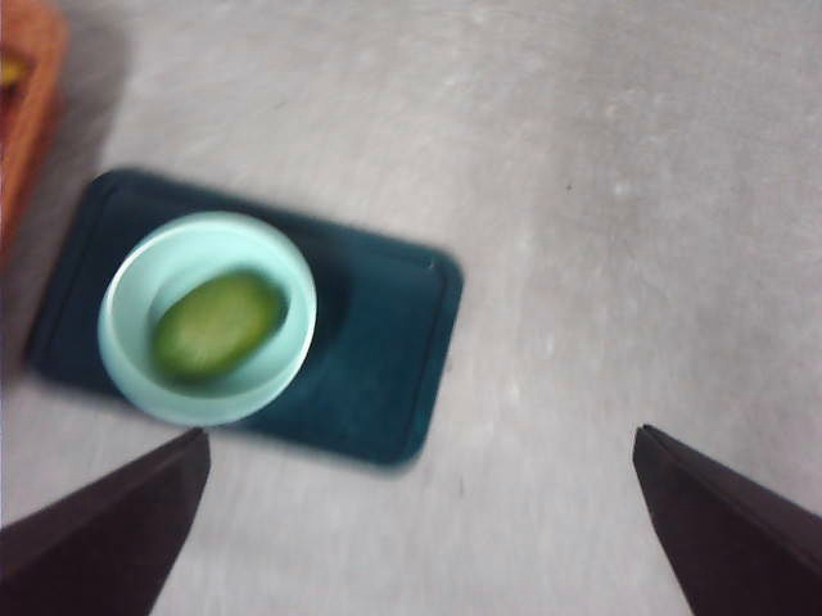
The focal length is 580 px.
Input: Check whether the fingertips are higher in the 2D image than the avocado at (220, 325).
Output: No.
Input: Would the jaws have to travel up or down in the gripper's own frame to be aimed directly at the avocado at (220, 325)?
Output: Down.
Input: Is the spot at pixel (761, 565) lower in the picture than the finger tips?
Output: Yes.
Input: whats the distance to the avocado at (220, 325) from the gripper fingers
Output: 25.3 centimeters.
